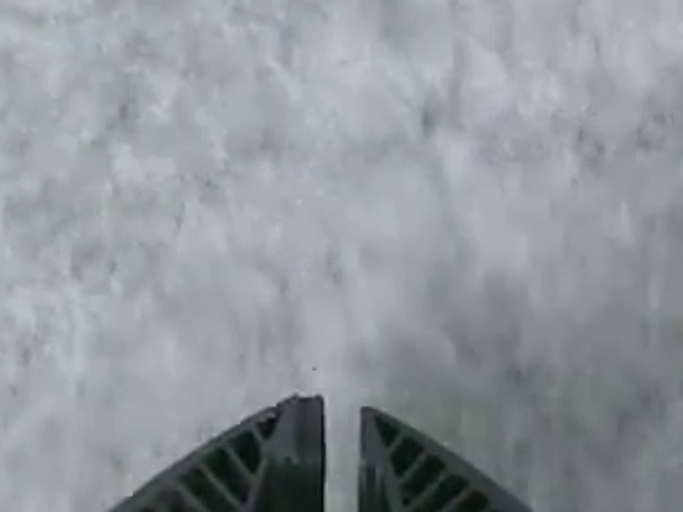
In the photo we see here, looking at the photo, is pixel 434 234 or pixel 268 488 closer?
pixel 268 488

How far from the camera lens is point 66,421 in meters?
0.162

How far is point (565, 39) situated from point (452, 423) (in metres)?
0.070

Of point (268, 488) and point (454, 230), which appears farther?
point (454, 230)

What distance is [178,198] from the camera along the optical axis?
17.2cm

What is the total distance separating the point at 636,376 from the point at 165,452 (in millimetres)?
75

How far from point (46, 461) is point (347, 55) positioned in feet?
0.274

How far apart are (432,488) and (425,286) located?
5.5cm

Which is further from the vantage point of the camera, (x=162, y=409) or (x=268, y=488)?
(x=162, y=409)

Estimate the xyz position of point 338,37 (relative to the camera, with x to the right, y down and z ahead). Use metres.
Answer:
(-0.001, -0.039, 0.179)

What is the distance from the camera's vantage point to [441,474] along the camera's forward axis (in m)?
0.114

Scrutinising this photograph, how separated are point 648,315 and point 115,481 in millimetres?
87

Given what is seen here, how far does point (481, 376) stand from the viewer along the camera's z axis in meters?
0.158

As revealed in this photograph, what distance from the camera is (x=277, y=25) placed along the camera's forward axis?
0.181 meters

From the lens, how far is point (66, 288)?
0.555 feet

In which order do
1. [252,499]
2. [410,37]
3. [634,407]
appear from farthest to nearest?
[410,37], [634,407], [252,499]

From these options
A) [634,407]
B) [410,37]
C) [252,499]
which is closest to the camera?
[252,499]

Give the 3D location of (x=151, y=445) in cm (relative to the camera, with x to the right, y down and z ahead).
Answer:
(-2.9, 3.0, 16.0)

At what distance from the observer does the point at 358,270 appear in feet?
0.543

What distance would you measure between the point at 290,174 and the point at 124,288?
1.31 inches

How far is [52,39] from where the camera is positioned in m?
0.184

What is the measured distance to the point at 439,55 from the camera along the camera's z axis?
176 mm

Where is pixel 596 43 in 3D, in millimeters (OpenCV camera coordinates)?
(44, -37, 174)
